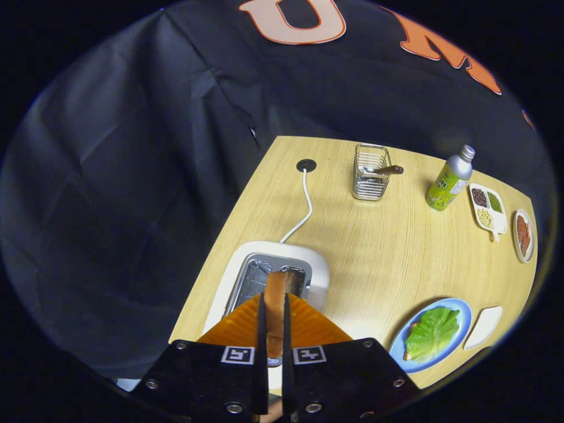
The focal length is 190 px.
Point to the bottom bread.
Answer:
(408,355)

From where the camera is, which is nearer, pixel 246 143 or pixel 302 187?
pixel 302 187

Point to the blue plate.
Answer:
(459, 311)

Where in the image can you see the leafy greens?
[432, 332]

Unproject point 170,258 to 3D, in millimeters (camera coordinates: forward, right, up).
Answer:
(655, -447, -213)

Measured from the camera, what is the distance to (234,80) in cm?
58.5

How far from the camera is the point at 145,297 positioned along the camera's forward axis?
528 mm

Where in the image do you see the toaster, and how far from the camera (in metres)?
(319, 268), 0.199 metres

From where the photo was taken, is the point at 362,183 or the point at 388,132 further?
the point at 388,132

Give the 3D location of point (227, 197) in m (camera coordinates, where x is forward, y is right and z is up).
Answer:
(0.888, -0.260, 0.080)

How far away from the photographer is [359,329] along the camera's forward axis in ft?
0.866

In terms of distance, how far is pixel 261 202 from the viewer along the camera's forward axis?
19.05 inches

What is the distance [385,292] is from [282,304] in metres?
0.276

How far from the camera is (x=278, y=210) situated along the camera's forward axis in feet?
1.501

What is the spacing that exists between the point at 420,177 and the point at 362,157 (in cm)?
19.4

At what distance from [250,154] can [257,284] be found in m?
0.766

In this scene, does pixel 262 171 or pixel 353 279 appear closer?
pixel 353 279

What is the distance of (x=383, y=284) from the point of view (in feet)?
0.997

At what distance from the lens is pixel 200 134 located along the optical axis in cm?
66.4

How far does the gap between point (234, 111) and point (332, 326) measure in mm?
846

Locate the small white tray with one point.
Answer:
(483,325)

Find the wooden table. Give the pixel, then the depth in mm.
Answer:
(364, 246), 361 mm

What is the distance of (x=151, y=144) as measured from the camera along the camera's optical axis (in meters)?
0.526
